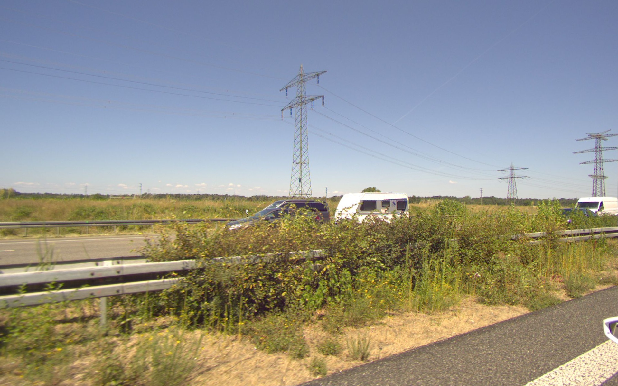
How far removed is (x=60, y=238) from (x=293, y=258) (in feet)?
50.0

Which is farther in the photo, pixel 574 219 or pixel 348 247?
pixel 574 219

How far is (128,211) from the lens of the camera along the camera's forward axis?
2114 centimetres

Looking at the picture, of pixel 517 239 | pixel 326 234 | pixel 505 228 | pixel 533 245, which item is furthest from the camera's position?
pixel 533 245

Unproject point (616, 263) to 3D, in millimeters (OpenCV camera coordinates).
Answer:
(6500, 1402, 6751)

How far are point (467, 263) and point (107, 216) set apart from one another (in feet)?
72.2

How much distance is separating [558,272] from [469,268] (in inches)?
98.4

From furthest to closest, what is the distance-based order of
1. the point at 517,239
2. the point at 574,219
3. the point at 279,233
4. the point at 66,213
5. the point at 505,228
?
the point at 66,213, the point at 574,219, the point at 517,239, the point at 505,228, the point at 279,233

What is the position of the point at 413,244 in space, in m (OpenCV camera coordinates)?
(1.74, 0.81, 5.39)

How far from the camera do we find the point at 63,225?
19.2 m

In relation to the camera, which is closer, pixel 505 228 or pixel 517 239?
pixel 505 228

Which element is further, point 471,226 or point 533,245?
point 533,245

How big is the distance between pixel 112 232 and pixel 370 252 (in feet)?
59.7

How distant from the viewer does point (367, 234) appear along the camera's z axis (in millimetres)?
5114

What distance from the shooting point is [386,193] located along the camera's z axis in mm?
21995

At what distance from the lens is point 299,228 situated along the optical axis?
14.7 ft

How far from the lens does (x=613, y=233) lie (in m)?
10.6

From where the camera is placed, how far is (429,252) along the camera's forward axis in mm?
5496

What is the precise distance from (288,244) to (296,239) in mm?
194

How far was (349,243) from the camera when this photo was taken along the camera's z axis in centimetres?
467

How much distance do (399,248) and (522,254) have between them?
4.18 m

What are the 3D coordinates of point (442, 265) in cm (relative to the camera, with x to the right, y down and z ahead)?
(200, 104, 486)

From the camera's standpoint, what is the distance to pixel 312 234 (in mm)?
4933
